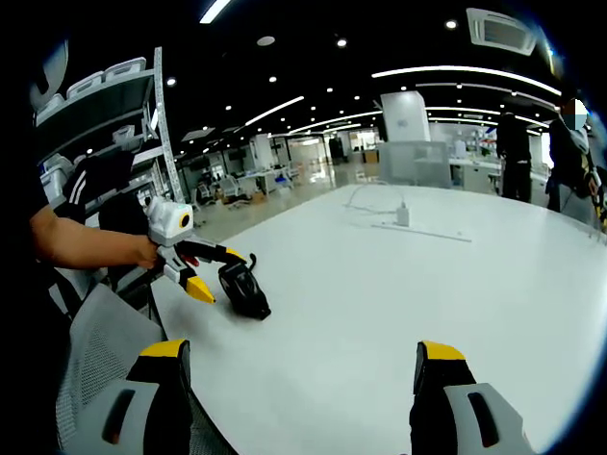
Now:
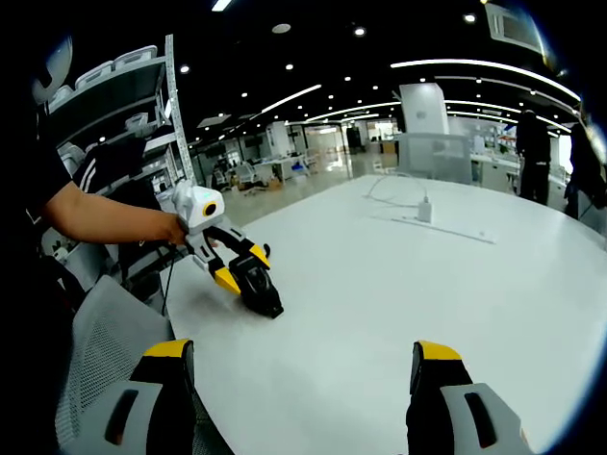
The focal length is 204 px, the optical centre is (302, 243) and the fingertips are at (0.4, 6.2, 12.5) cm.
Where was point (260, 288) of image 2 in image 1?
[248, 291]
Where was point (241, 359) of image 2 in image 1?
[234, 361]
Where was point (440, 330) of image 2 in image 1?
[431, 331]
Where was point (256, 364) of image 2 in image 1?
[248, 364]
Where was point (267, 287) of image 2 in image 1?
[255, 291]
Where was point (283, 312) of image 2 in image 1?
[271, 314]
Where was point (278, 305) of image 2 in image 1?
[266, 308]
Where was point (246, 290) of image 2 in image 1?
[236, 294]
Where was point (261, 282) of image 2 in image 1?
[249, 286]
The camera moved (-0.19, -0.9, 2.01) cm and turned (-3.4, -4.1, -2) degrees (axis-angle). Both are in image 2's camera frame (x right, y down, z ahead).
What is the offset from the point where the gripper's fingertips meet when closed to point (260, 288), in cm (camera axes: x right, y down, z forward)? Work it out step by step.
Match in image 1: (248, 291)
Lens distortion: too large to triangulate
Depth by eye ≈ 29.2 cm
Right of the camera ≈ -6.2 cm
Down from the camera ≈ 6.7 cm
From the fingertips = (right, down, depth) - fingertips = (-6.2, 6.7, 29.2) - (0.4, 6.2, 12.5) = (-6.6, 0.5, 16.7) cm
Between the fingers? no
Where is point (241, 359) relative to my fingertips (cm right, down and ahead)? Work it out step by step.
Match in image 1: (234, 361)
Lens distortion: too large to triangulate
Depth by eye ≈ 23.4 cm
Right of the camera ≈ -8.1 cm
Down from the camera ≈ 15.6 cm
From the fingertips = (right, down, depth) - fingertips = (-8.1, 15.6, 23.4) - (0.4, 6.2, 12.5) = (-8.5, 9.4, 10.9) cm
Between the fingers? no
